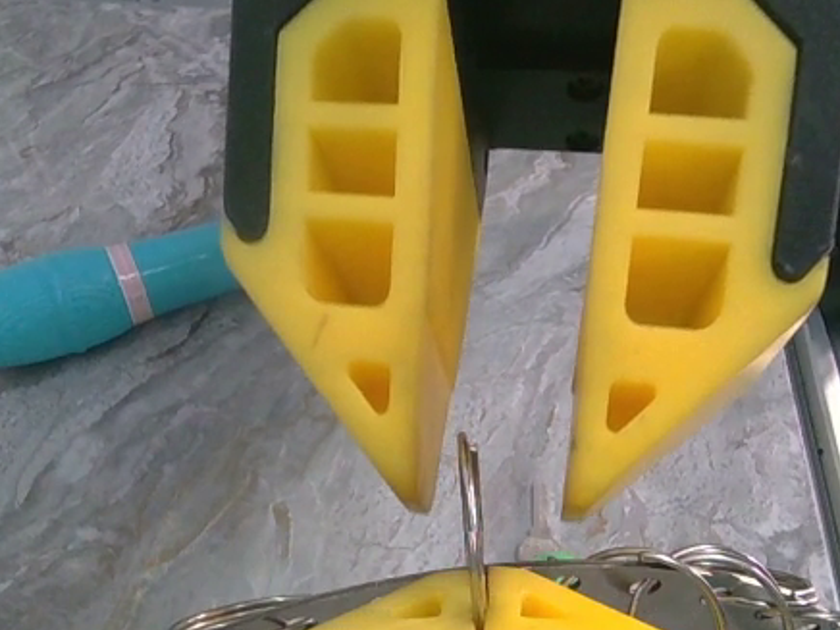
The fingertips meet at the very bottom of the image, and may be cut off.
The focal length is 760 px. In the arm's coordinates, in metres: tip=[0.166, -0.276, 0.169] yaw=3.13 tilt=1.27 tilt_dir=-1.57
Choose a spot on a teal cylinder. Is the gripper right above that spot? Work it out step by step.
Teal cylinder: pixel (89, 293)
Where the gripper would land: below the picture
Error right in the picture ≈ -0.165 m
Error up in the picture ≈ 0.199 m
Picture right, in the arm's axes = (cos(yaw), sin(yaw)) = (cos(3.13), sin(3.13)) = (-1.000, 0.012)
Picture up, in the arm's axes = (-sin(yaw), cos(yaw)) = (-0.012, -1.000)
Move = error right × picture right + error up × picture up = -0.165 × (-1.000, 0.012) + 0.199 × (-0.012, -1.000) = (0.163, -0.201) m
Target = tip + move = (0.166, -0.276) + (0.163, -0.201) = (0.329, -0.477) m
Length of the move = √(0.163² + (-0.201)²) = 0.259 m
Lined up (within 0.02 m)? 0.259 ≥ 0.02, so no
